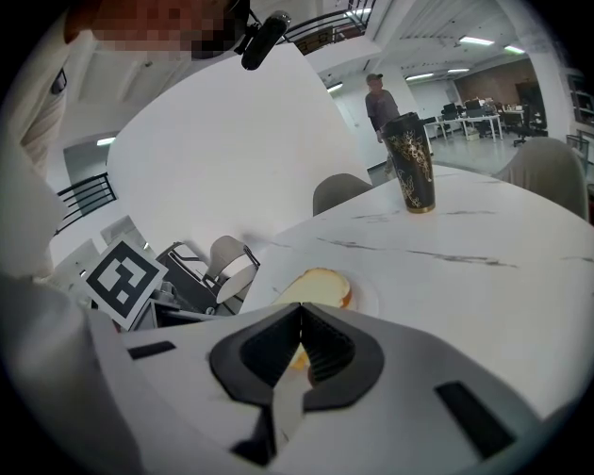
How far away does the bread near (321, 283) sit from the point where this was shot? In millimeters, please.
Approximately 213 millimeters.
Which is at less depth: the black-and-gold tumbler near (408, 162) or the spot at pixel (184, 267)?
The black-and-gold tumbler near (408, 162).
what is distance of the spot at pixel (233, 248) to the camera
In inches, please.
Approximately 52.3 inches.
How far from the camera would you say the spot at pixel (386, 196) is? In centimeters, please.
Approximately 37.5 centimeters.
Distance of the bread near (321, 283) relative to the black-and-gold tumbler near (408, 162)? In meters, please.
Approximately 0.258 meters.
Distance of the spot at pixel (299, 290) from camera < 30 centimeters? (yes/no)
Yes.
